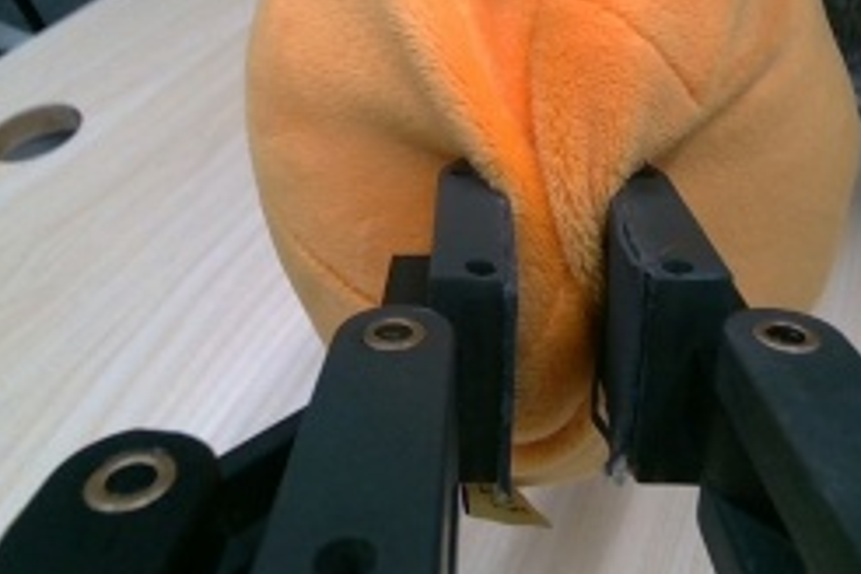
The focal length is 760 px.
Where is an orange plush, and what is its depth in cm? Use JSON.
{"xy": [540, 15], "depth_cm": 9.7}
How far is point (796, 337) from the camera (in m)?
0.071
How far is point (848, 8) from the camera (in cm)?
27.4
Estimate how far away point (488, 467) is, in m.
0.082
